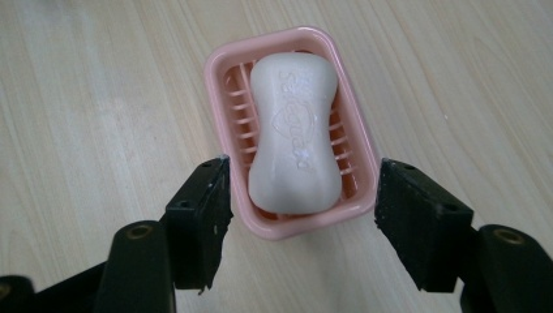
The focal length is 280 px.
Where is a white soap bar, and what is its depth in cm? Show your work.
Position in the image: (294, 185)
Edges: (294, 52), (294, 213)
Span in the image = 213 - 52 = 161 px
Physical span ≈ 9.0 cm
Distance = focal length × physical span / span in the image = 280 × 9.0 / 161 = 15.7 cm
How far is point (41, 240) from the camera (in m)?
0.180
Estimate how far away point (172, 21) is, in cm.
21.1
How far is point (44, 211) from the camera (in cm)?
18.3
